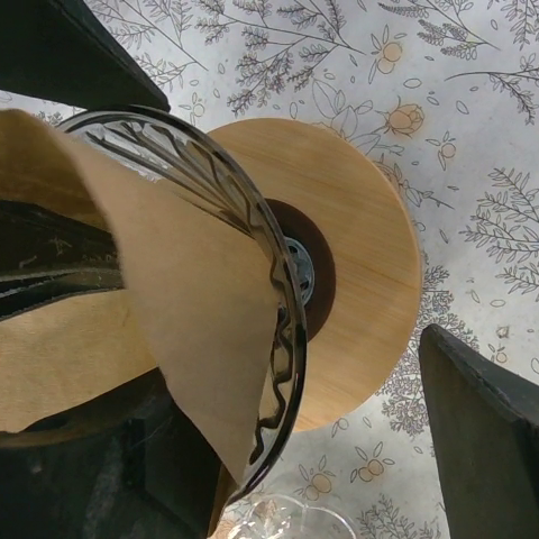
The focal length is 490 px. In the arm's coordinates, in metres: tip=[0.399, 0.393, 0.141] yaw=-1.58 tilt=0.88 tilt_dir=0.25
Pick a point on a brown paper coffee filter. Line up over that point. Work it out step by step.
Brown paper coffee filter: at (189, 319)
Where the gripper would land: (328, 334)
Gap right in the picture ≈ -0.013 m
Gap up in the picture ≈ 0.011 m
Picture right, in the arm's axes = (cos(yaw), sin(yaw)) = (cos(-1.58), sin(-1.58)) = (-0.009, -1.000)
Picture up, in the arm's axes = (-sin(yaw), cos(yaw)) = (1.000, -0.009)
Move = gap right * picture right + gap up * picture up = -0.013 * (-0.009, -1.000) + 0.011 * (1.000, -0.009) = (0.011, 0.013) m
Target = tip + move = (0.399, 0.393) + (0.011, 0.013) = (0.410, 0.406) m
Distance to move = sqrt(0.011^2 + 0.013^2) = 0.017 m
Lined up before moving (within 0.02 m)? 0.017 < 0.02, so yes
